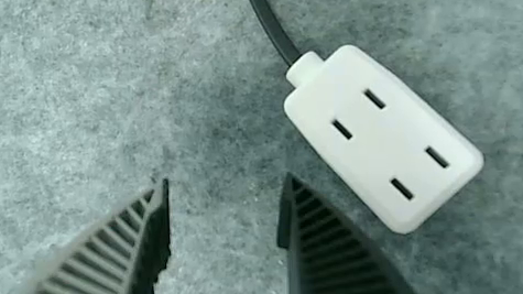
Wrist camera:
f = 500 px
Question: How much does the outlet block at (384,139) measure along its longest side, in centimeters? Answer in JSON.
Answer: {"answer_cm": 5.5}

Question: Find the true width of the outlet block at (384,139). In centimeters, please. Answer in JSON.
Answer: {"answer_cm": 2.9}

